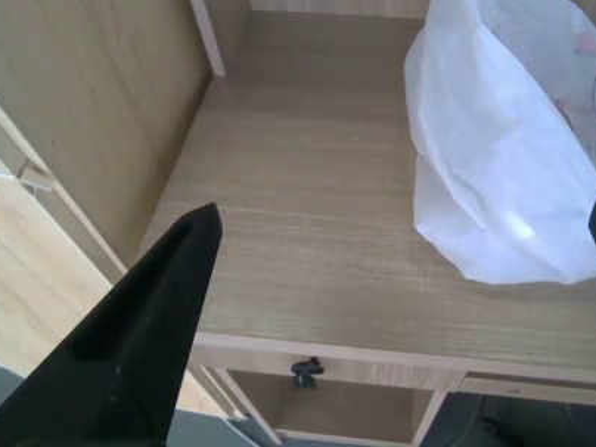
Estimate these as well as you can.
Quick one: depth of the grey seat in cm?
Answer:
Grey seat not found.
Where in the image do you see the bag, and how far from the camera (in cm)?
Answer:
x=521, y=140, 36.0 cm
Tell me which of the spot at x=118, y=123 and the spot at x=59, y=43 is more distant from the lens.
Answer:
The spot at x=118, y=123.
